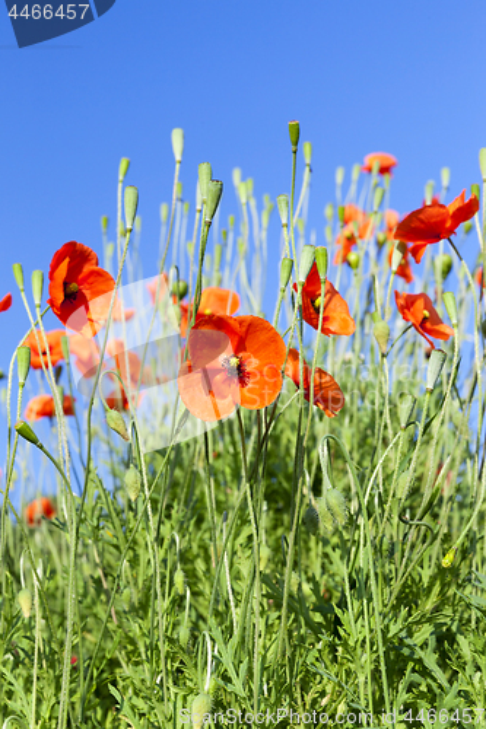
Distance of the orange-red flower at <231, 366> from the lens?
41.3 centimeters
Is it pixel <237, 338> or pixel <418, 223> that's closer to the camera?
Pixel <237, 338>
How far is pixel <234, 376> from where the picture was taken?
41.4 centimeters
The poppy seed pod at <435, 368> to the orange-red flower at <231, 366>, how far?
9.5 centimeters
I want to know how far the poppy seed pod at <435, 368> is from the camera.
43.8 centimeters
